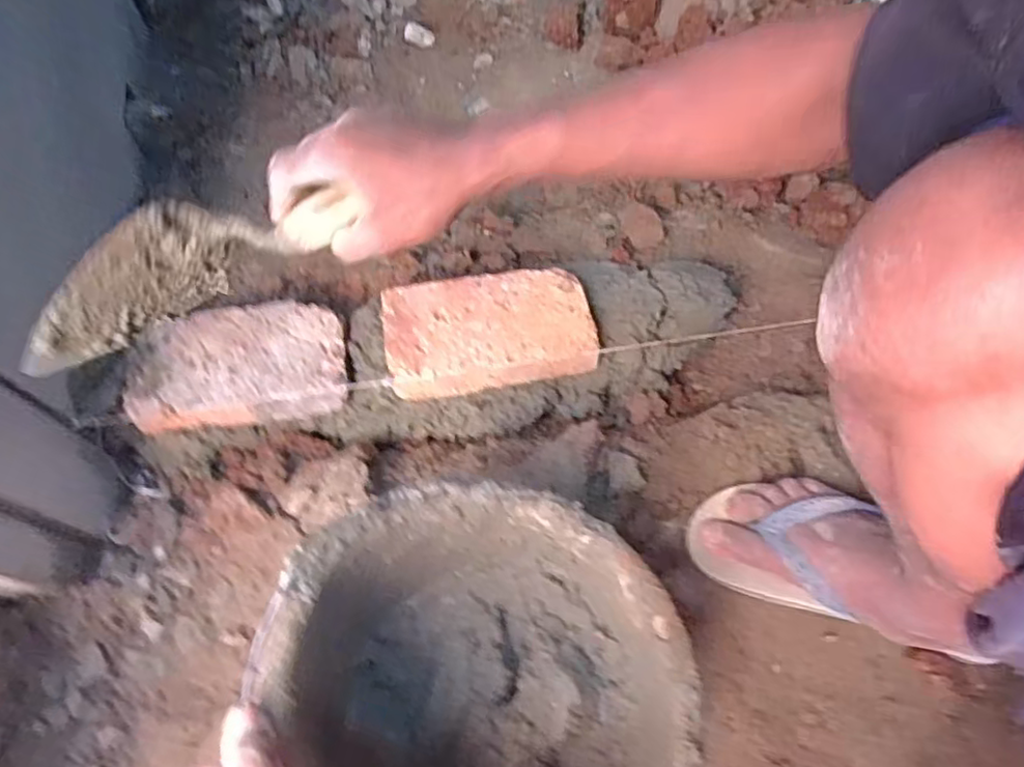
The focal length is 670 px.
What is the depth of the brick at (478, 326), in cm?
65.1
